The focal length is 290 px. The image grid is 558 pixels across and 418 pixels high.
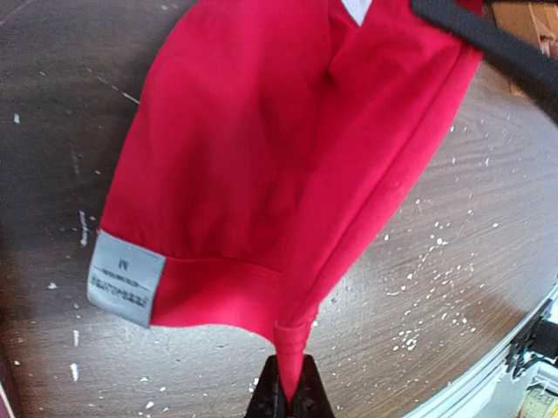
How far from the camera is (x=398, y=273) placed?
195mm

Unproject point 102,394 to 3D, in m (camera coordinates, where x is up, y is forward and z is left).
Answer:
(-0.098, 0.120, 0.103)

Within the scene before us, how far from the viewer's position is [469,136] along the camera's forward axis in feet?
0.71

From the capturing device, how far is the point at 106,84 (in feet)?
0.35

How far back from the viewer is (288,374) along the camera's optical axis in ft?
0.25

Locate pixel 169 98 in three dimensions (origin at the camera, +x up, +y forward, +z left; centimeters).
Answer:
(5.2, 11.3, 5.1)

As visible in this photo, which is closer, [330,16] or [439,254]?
[330,16]

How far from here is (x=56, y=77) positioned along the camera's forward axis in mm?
96

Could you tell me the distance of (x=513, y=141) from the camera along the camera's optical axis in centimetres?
25.7

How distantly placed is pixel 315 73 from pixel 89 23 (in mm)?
118

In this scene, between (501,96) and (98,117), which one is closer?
(98,117)

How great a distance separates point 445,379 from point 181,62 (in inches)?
14.17

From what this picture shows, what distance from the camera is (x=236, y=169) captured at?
13.2 cm

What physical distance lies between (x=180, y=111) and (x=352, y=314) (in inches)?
6.14

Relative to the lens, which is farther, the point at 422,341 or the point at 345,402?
the point at 422,341

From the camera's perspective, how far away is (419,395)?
239 mm

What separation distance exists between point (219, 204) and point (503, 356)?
0.47 m

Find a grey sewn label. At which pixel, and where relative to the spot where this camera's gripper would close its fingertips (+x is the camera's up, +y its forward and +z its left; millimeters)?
(126, 279), offset (26, 18, 70)
